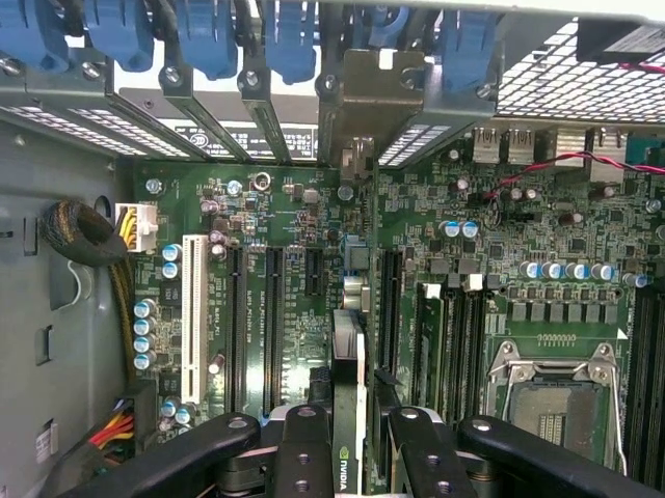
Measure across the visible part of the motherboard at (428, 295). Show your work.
Physical span ≈ 27.4 cm
Edge pixels: (137, 277), (637, 309)
Apparent span = sqrt((637 - 137)^2 + (309 - 277)^2) = 501 px
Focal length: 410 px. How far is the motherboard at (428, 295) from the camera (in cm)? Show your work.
Distance = focal length * physical span / apparent span = 410 * 27.4 / 501 = 22.4 cm
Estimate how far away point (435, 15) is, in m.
0.097
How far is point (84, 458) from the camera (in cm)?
16.6
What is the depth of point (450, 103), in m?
0.108
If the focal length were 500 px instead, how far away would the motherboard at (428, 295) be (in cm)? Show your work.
Distance = focal length * physical span / apparent span = 500 * 27.4 / 501 = 27.3 cm
